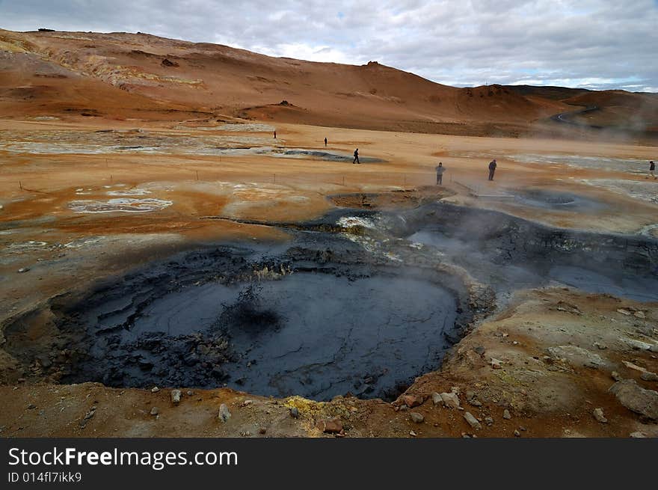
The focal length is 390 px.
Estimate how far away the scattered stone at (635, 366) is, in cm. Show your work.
Edge pixels: (622, 362), (647, 372)
Physical span ~ 39.7 cm
Apparent span = sqrt((647 - 622)**2 + (372 - 362)**2) = 27 px
Depth = focal length * physical span / apparent span = 390 * 39.7 / 27 = 573.4 cm
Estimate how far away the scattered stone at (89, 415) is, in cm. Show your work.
Edge pixels: (96, 408), (80, 425)
Physical span ~ 27.9 cm
Apparent span = sqrt((96 - 80)**2 + (425 - 408)**2) = 23 px
Depth = focal length * physical span / apparent span = 390 * 27.9 / 23 = 473.1 cm
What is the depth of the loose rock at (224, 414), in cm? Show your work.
Edge pixels: (223, 403), (223, 422)
Physical span ~ 23.0 cm
Apparent span = 422 - 403 = 19 px
Depth = focal length * physical span / apparent span = 390 * 23.0 / 19 = 472.1 cm
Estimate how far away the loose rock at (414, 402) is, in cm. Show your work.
Edge pixels: (403, 401), (424, 400)
Physical span ~ 27.4 cm
Apparent span = sqrt((424 - 403)**2 + (401 - 400)**2) = 21 px
Depth = focal length * physical span / apparent span = 390 * 27.4 / 21 = 508.9 cm
